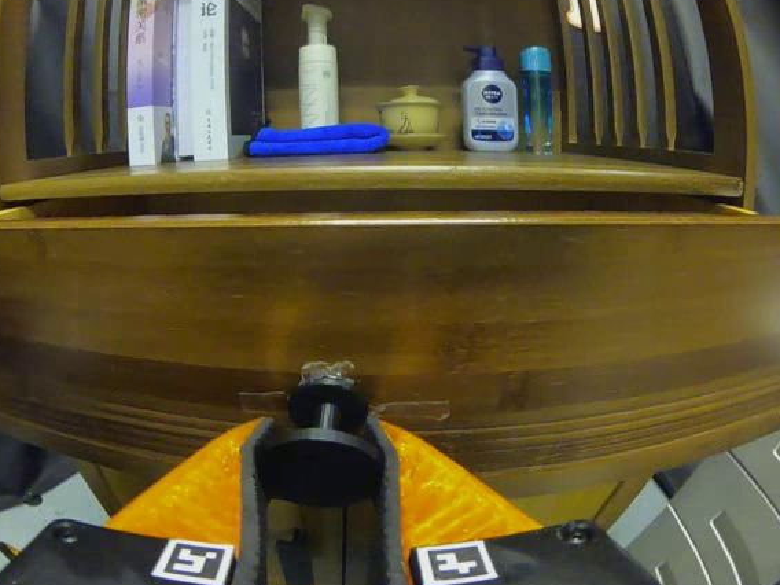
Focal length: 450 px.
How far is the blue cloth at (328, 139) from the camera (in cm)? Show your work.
Actual size ≈ 13.4 cm
Edges: (250, 142), (388, 137)
Apparent size = √((388 - 250)² + (142 - 137)²) = 138 px
Depth = focal length × actual size / apparent size = 450 × 13.4 / 138 = 43.7 cm
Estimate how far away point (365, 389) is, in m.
0.148
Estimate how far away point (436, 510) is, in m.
0.083
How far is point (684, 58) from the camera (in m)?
0.248
